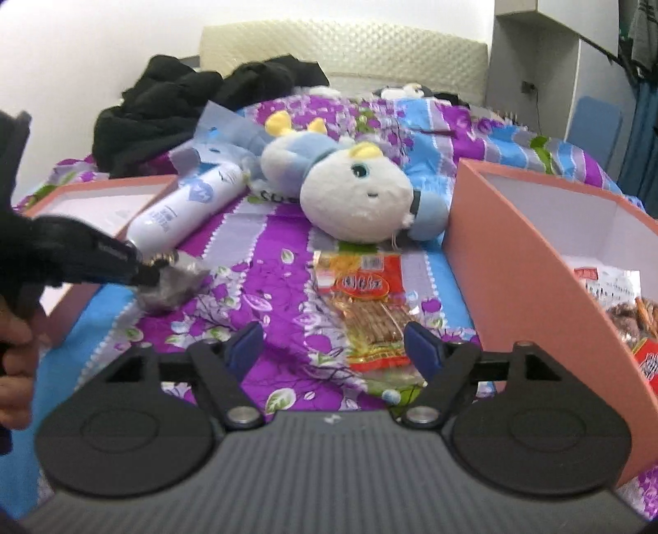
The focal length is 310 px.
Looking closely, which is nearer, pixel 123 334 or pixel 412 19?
pixel 123 334

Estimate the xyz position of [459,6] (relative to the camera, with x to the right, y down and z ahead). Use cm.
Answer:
(82.0, -162.1, 137.2)

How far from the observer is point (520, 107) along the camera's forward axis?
65.93 inches

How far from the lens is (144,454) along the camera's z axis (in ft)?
0.125

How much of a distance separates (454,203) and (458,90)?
1755 mm

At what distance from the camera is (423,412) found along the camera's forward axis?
0.057 meters

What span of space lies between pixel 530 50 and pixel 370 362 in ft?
7.726

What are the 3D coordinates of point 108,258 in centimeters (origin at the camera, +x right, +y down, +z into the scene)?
(-13.3, 0.2, 14.5)

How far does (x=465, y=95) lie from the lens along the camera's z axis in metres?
1.642

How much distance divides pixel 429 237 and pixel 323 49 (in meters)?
1.700

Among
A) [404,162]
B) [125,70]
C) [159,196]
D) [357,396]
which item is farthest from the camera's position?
[125,70]

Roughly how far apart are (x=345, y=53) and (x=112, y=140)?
1.504 metres

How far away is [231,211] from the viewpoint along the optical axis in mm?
421

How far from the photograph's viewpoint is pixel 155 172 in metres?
0.534

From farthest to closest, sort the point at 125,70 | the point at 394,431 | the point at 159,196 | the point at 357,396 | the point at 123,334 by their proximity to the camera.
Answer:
1. the point at 125,70
2. the point at 159,196
3. the point at 123,334
4. the point at 357,396
5. the point at 394,431

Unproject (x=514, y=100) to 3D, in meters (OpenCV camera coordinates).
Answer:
(1.259, -1.073, 1.655)

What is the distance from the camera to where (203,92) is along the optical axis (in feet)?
2.183

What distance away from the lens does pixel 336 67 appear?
62.84 inches

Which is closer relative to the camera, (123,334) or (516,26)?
(123,334)

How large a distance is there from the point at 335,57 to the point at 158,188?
61.78 inches

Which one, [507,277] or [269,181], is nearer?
[507,277]

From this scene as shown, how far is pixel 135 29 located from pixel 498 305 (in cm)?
230.4

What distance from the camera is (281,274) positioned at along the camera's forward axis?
311mm
